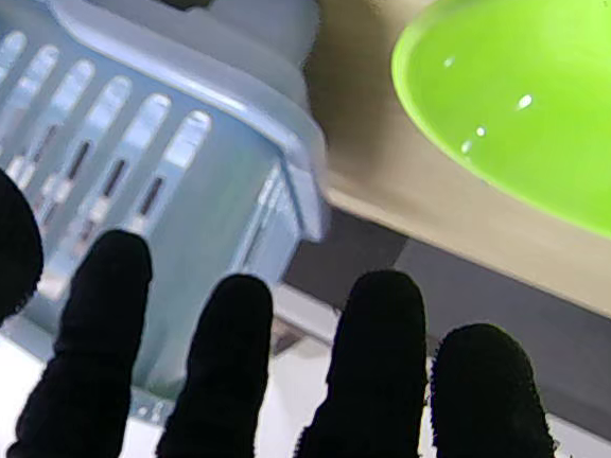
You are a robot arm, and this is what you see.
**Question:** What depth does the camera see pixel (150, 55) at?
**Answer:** 23.6 cm

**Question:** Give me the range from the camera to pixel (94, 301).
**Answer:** 12.7 cm

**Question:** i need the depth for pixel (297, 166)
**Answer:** 27.6 cm

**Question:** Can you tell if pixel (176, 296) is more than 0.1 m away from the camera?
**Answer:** Yes

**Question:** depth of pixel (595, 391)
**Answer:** 55.1 cm

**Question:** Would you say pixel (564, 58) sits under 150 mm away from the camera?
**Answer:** No

